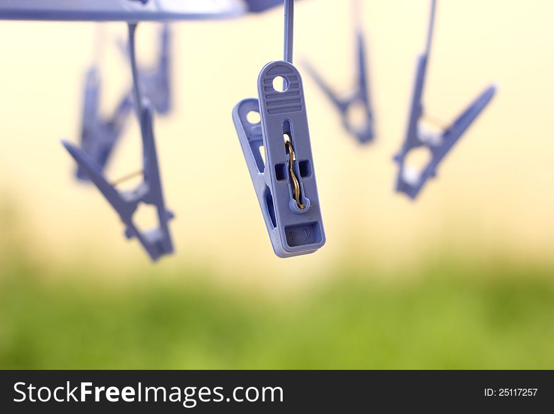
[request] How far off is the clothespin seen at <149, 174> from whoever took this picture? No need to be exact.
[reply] 0.41 metres.
